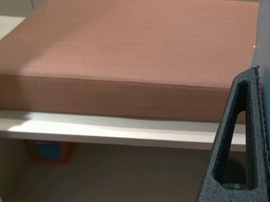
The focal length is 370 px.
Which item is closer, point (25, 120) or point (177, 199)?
point (25, 120)

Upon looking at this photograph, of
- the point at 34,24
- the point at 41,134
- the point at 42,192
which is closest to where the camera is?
the point at 41,134

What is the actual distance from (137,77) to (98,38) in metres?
0.17

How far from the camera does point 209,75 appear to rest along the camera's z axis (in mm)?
639

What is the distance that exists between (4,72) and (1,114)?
0.278ft

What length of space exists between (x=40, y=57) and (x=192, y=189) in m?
0.50

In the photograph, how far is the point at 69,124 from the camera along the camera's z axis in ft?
2.31

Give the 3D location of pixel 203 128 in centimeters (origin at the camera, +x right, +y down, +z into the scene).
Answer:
(12.4, 5.0, 65.3)

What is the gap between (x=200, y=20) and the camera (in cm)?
83.2

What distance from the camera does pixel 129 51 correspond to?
2.388 feet

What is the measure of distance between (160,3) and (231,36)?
0.803 ft

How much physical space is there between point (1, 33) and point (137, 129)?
538 millimetres

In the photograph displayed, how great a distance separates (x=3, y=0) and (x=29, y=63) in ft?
1.56

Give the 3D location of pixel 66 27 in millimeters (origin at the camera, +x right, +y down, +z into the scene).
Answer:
(-139, -157, 830)

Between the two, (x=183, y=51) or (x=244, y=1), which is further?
(x=244, y=1)

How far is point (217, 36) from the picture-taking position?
763 millimetres

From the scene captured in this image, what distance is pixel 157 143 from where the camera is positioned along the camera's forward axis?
25.57 inches

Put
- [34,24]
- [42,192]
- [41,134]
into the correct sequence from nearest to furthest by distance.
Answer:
[41,134]
[34,24]
[42,192]

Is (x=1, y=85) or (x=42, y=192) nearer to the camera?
(x=1, y=85)

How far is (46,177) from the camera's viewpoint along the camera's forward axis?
3.477 ft

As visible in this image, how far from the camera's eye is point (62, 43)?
0.77m

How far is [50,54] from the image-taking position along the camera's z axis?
28.90 inches

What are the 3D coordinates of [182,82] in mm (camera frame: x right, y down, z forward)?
(82, -32, 636)
